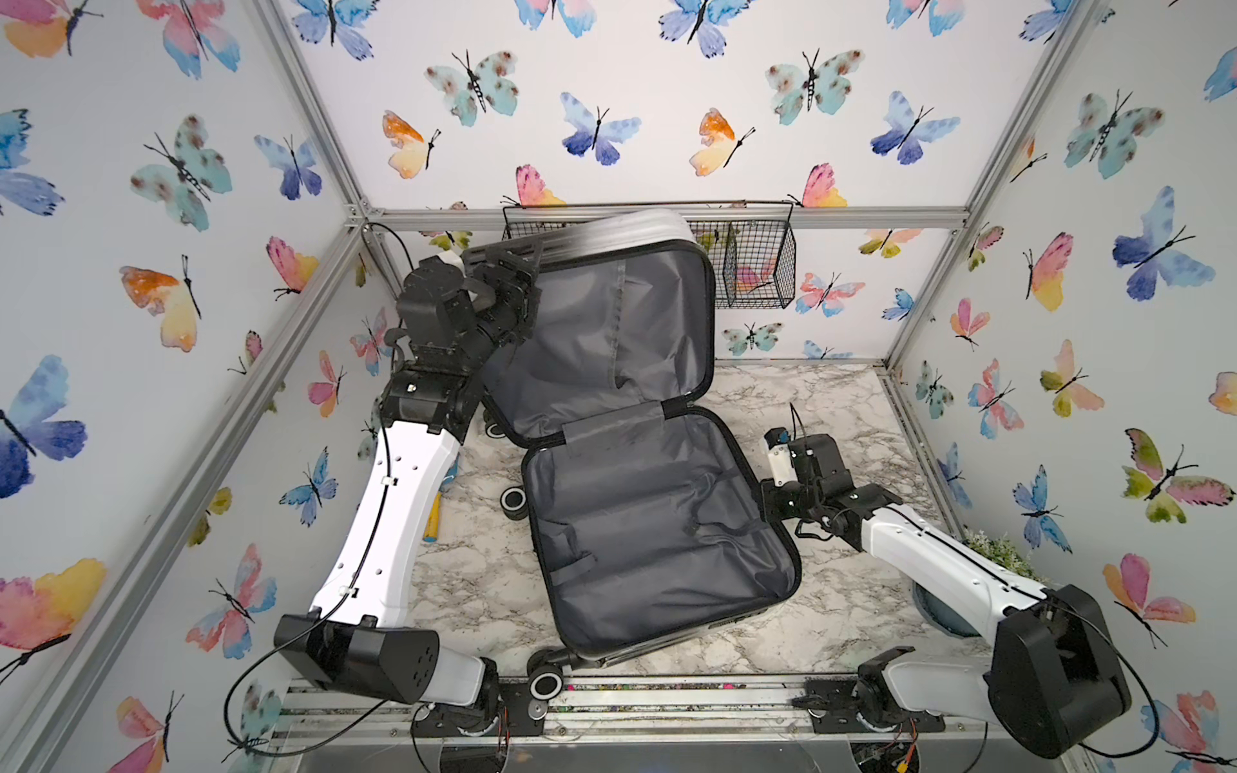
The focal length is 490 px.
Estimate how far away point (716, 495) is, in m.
0.960
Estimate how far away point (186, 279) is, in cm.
62.6
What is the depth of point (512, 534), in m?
0.941
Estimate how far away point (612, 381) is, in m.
0.824
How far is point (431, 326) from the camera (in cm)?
46.3
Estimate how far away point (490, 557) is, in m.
0.913
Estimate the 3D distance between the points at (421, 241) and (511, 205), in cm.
21.4
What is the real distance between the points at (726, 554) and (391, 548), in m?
0.608
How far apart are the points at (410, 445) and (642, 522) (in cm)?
56.4
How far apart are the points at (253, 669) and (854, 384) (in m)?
1.194
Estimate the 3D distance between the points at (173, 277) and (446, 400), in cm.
44.7
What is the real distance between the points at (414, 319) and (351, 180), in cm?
62.8
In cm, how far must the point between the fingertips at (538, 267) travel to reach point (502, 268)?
9.2
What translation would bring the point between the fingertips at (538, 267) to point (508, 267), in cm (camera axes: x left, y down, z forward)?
1.6, 2.7, -9.0
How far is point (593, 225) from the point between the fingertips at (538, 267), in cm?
12.1
